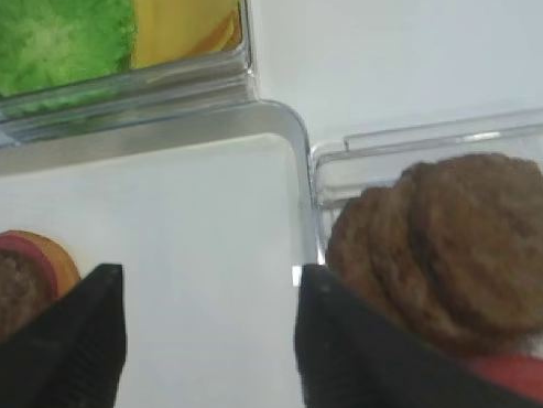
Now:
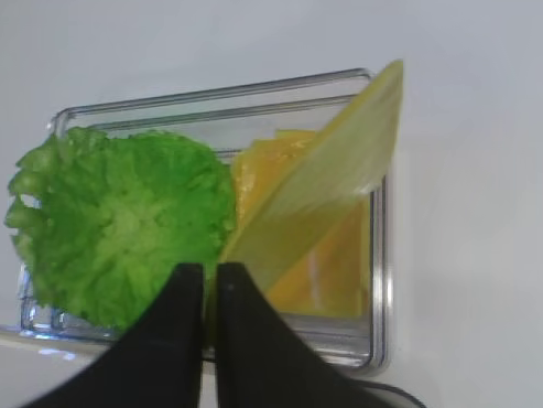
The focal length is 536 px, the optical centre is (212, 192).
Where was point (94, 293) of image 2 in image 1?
[21, 84]
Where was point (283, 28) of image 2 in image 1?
out of view
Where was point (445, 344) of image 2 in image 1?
[294, 88]
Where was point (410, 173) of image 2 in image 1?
out of view
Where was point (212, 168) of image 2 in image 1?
out of view
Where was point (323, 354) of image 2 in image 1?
[211, 93]
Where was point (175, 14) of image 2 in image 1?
out of view
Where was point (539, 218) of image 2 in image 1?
[345, 1]
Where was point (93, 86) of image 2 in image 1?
out of view
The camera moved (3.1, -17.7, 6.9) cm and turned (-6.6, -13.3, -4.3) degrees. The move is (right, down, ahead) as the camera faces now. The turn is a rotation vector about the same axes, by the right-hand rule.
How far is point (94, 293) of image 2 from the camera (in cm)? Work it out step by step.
Same point in image 1: (21, 84)
Lens distortion: small
Corrected for the turn = (21, 84) rotated by (6.6, 13.3, 4.3) degrees = (160, 16)
Disparity in y = 16 - 293 = -277 px
Pixels from centre = 16 - 192 = -176 px
Depth = (focal length * move down - pixels from centre * move ahead) / disparity = (536 * (-17.7) - (-176) * 6.9) / (-277) = (-9487.2 - (-1214.4)) / (-277) = -8272.8 / (-277) = 29.9 cm
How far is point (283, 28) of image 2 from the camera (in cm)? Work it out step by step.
Same point in image 1: out of view, so can't triangulate
Depth ~ 35.5 cm
